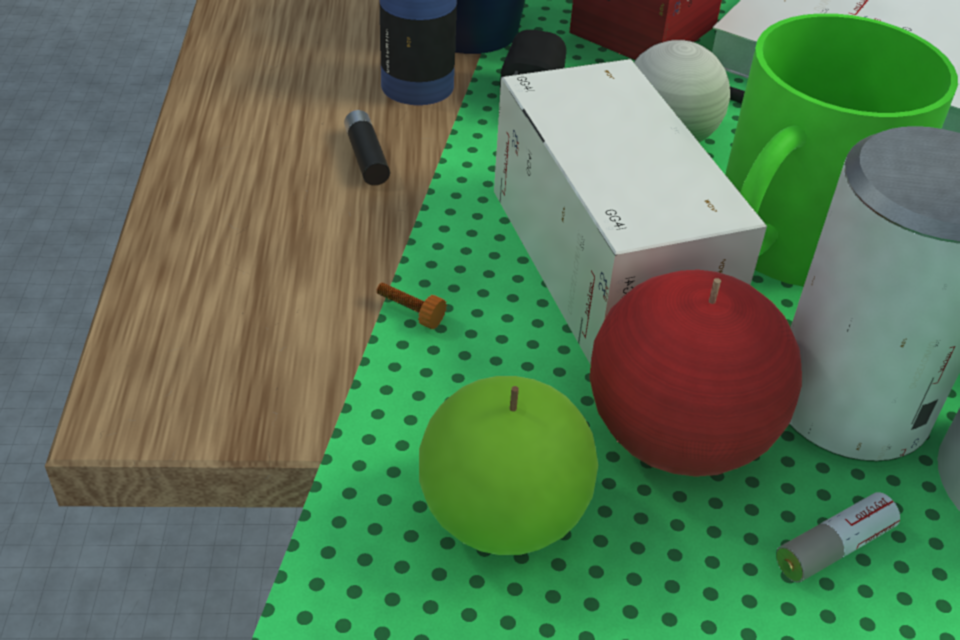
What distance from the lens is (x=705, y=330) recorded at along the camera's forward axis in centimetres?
39.7

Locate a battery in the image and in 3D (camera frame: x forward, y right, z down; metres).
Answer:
(367, 148), at (0.571, -0.058, -0.088)

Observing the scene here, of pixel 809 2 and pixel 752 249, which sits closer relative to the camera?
pixel 752 249

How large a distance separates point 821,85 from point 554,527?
0.289m

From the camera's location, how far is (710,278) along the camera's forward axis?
0.418 meters

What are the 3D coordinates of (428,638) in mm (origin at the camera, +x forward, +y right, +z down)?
(384, -18, 110)

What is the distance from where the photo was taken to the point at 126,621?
1.396 meters

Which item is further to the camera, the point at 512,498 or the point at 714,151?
the point at 714,151

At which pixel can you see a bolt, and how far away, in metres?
(425,308), 0.487 metres

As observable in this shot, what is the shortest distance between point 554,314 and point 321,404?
11.6 centimetres

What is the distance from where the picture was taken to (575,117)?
501mm

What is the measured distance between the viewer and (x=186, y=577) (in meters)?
1.446

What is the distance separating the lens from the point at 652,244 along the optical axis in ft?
1.437

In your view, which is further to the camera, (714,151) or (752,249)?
(714,151)

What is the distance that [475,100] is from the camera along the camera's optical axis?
63.4cm

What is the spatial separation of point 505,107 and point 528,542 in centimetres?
22.9

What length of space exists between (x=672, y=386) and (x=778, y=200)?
0.496 ft

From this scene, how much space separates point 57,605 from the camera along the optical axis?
4.620 ft

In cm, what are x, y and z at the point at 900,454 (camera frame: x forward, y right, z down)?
(44.6, 16.9, 5.4)
